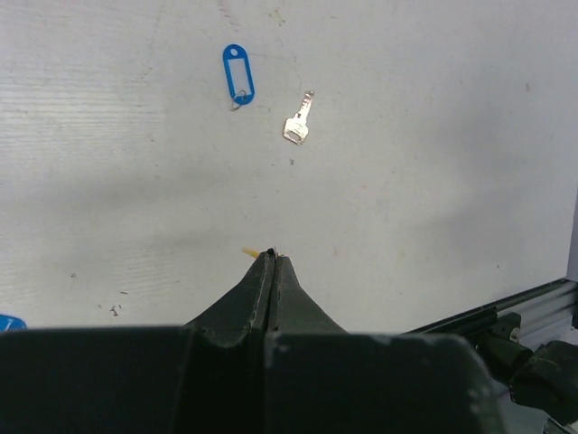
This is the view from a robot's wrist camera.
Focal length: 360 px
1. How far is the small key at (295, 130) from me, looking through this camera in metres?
0.34
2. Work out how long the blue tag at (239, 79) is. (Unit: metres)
0.05
